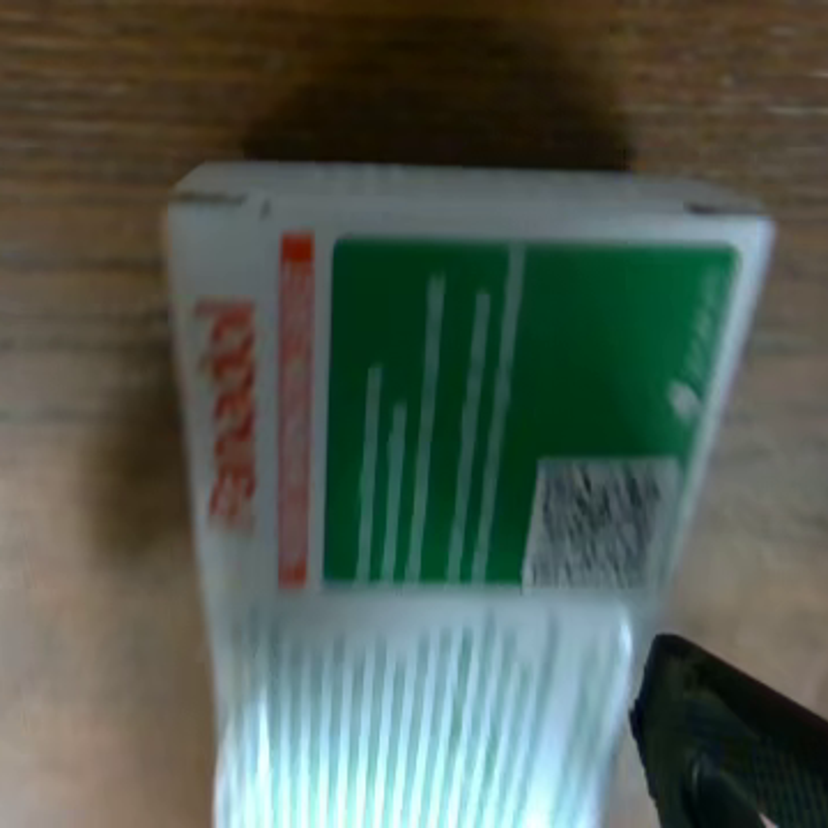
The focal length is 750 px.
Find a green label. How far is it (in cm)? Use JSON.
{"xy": [523, 353], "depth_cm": 6.5}
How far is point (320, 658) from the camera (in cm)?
7.9
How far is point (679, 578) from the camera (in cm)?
10.8
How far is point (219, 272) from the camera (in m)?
0.063
